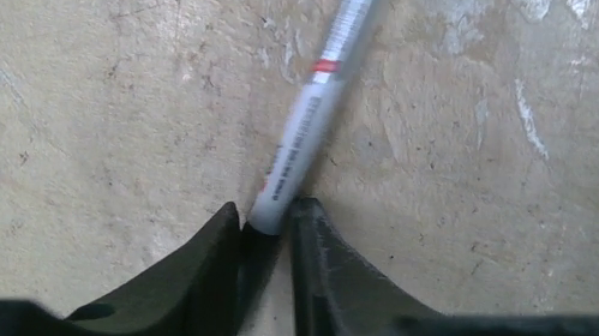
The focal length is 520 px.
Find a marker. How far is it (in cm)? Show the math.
Position in the image: (336, 67)
Opposite edges: (299, 96), (335, 111)
Apparent size = √((335 - 299)² + (111 - 96)²) = 39 px
Real size ≈ 1.1 cm
Depth = focal length × real size / apparent size = 520 × 1.1 / 39 = 14.7 cm
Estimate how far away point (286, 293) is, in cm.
15.8
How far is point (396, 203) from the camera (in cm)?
14.7
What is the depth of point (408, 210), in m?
0.147
